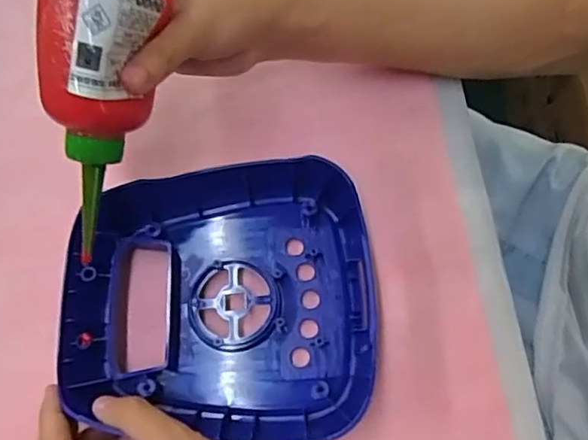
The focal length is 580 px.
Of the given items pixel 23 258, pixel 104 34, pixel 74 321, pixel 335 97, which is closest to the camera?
pixel 104 34

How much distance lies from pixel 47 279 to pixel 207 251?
104 mm

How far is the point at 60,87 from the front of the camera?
0.290 meters

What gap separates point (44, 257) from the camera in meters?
0.392

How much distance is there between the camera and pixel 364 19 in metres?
0.380

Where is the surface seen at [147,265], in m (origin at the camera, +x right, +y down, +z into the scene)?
(-0.098, 0.030, 0.399)

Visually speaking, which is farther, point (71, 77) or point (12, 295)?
point (12, 295)

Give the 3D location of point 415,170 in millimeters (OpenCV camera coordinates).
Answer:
(91, -37, 431)

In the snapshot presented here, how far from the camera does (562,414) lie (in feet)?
1.522

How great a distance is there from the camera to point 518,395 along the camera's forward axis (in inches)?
14.00

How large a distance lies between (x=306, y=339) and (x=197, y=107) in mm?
183

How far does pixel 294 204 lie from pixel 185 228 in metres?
0.074

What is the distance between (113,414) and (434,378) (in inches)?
7.45

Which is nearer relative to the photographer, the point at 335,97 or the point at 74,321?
the point at 74,321

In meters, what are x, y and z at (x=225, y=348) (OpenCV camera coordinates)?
(-0.042, 0.079, 0.361)

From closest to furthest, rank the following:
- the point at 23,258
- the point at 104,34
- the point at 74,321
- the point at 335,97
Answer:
the point at 104,34, the point at 74,321, the point at 23,258, the point at 335,97

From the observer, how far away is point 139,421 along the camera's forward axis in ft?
0.997

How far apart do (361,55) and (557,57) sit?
14.2 cm

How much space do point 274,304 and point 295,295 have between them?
0.050 feet

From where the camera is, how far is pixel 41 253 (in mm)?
393

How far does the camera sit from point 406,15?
0.382m

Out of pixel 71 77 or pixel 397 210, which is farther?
pixel 397 210

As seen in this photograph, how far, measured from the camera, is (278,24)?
14.43 inches
